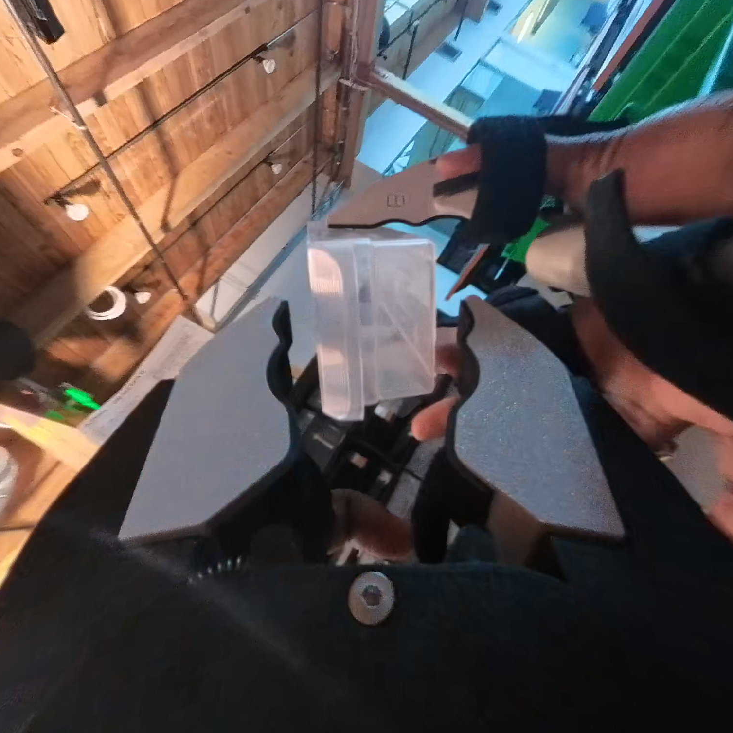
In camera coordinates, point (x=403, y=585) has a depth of 2.1 in.
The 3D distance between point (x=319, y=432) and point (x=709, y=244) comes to 10.8 in.
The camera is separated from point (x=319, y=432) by 12.5 in.
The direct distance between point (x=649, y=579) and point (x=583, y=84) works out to 181.5 in.
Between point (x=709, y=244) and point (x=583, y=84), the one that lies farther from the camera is point (x=583, y=84).
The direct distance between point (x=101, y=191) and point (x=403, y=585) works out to 152.0 in.
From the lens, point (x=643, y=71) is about 17.5 in away.
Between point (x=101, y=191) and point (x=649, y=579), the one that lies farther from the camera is point (x=101, y=191).
